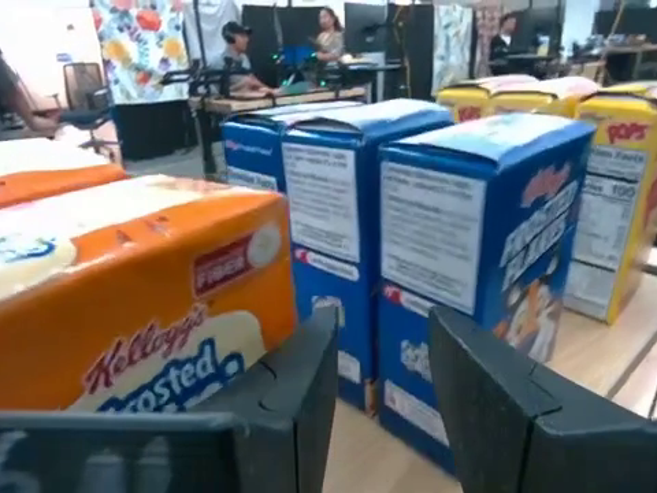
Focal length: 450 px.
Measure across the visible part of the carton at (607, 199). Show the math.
Physical size ≈ 12.5 cm
Opposite edges: (574, 309), (643, 82)
Size in pixels = √((643 - 574)² + (309 - 82)²) = 237 px
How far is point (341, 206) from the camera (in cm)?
15.4
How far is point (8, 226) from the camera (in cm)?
7.1
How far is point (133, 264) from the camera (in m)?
0.067
